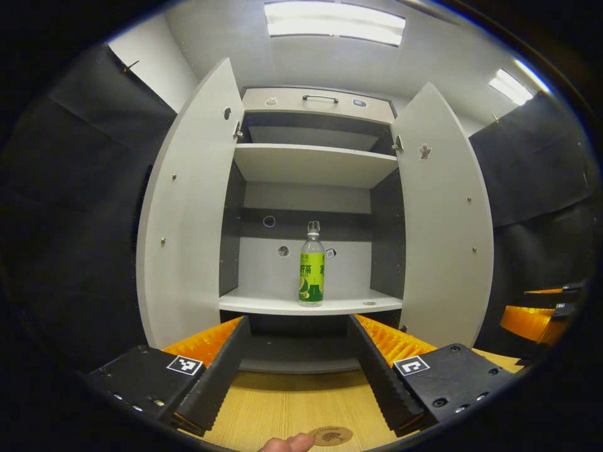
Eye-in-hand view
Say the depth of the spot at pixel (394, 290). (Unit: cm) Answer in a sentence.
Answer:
From the lens, the spot at pixel (394, 290) is about 50.8 cm away.
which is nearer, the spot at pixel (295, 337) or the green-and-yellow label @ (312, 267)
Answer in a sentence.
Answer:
Out of the spot at pixel (295, 337) and the green-and-yellow label @ (312, 267), closest to the camera is the green-and-yellow label @ (312, 267).
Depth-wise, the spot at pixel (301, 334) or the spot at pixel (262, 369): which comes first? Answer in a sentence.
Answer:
Of the spot at pixel (301, 334) and the spot at pixel (262, 369), the lower depth value goes to the spot at pixel (262, 369).
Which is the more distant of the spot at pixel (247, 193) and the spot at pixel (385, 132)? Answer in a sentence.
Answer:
For the spot at pixel (247, 193) versus the spot at pixel (385, 132), the deeper object is the spot at pixel (247, 193).
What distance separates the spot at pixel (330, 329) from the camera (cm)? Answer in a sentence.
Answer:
Along the camera's viewing axis, the spot at pixel (330, 329) is 65.0 cm out.
